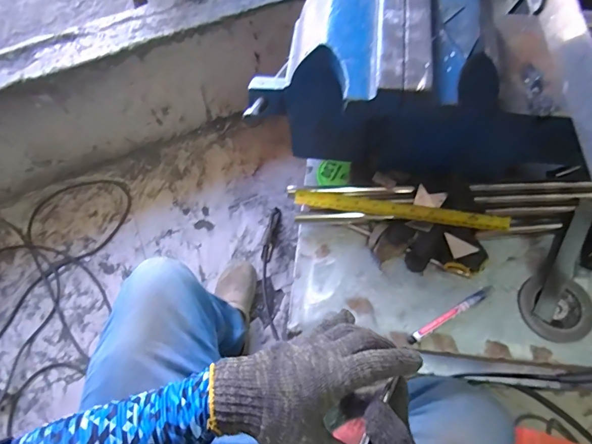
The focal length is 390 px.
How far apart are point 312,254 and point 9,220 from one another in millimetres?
1110

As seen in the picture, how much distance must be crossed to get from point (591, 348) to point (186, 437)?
1.600 ft

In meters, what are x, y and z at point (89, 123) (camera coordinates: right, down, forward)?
(-0.592, -0.282, 1.121)

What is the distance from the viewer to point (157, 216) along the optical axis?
46.75 inches

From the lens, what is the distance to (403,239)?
541mm

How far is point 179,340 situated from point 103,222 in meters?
0.795

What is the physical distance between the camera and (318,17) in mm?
423

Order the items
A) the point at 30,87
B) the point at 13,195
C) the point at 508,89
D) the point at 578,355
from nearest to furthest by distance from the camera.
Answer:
the point at 508,89
the point at 578,355
the point at 30,87
the point at 13,195

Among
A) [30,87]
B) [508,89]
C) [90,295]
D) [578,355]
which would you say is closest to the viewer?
[508,89]

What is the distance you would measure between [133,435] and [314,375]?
161 millimetres

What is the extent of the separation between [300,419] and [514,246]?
39.4 centimetres

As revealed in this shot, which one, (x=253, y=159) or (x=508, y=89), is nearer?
(x=508, y=89)

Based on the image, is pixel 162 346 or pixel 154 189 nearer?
pixel 162 346

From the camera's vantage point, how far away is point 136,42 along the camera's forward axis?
97.8 cm

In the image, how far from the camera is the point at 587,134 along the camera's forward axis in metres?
0.387

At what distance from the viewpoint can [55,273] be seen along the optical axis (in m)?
1.117

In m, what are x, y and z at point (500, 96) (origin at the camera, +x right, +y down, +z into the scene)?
(0.219, -0.135, 0.420)

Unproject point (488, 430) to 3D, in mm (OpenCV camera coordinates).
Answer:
(237, 257, 482)

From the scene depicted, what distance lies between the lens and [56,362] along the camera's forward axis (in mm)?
1024

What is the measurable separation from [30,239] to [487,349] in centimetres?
124.1

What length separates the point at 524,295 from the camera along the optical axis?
51.7cm

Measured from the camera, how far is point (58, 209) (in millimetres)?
1213
